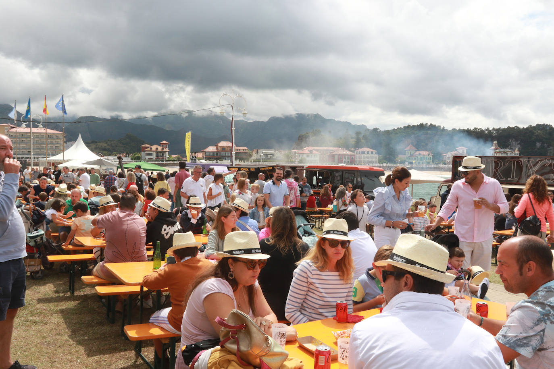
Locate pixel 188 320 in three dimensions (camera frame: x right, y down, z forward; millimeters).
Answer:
(-577, 887, 2443)

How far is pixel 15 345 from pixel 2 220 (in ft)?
7.31

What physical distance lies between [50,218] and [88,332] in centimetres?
380

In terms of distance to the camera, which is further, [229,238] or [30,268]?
[30,268]

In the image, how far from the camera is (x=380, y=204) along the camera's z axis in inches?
205

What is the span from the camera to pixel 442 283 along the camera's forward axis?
5.47 ft

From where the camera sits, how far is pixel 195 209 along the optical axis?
7.03 metres

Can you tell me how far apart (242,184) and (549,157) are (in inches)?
523

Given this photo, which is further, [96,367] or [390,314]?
[96,367]

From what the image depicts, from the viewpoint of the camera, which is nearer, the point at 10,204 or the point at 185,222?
the point at 10,204

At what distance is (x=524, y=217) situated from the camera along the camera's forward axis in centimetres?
689

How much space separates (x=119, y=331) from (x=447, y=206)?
15.1 feet

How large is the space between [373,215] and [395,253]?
3.58 metres

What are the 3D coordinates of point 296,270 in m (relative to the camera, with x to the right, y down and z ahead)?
(0.17, 0.75, 3.25)

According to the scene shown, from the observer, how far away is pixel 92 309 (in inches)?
216

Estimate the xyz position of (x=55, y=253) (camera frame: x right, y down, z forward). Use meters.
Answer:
(-4.29, 1.34, 7.24)

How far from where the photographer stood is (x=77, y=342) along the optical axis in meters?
4.44

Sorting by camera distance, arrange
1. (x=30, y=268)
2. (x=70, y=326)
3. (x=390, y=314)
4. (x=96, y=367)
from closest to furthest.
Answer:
(x=390, y=314), (x=96, y=367), (x=70, y=326), (x=30, y=268)

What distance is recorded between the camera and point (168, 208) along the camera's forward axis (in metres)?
5.73

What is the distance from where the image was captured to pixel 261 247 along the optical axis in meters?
3.81

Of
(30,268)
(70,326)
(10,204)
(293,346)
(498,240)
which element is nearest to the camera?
(293,346)

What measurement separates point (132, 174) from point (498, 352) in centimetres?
1107

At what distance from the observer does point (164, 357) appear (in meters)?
3.68
